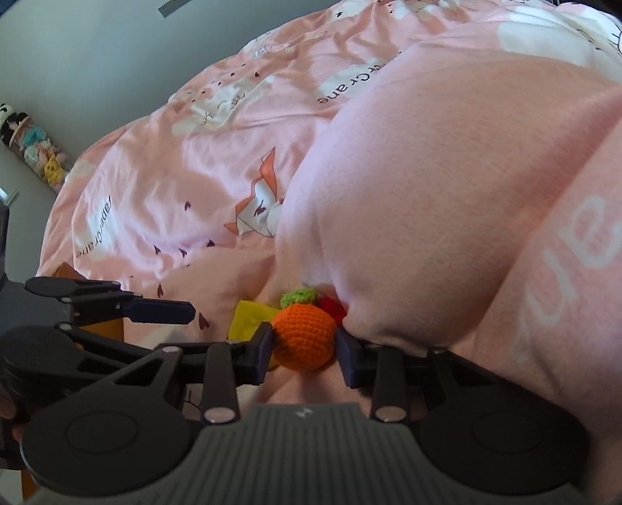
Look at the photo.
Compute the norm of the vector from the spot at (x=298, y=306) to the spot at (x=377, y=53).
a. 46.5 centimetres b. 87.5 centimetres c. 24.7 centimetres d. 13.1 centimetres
a.
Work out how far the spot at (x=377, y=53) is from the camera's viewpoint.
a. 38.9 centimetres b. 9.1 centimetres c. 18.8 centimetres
a.
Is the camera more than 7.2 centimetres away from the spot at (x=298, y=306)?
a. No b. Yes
b.
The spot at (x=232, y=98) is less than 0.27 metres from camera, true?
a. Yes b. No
b.
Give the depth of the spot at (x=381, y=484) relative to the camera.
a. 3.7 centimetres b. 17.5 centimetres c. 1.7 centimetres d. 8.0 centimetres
a.
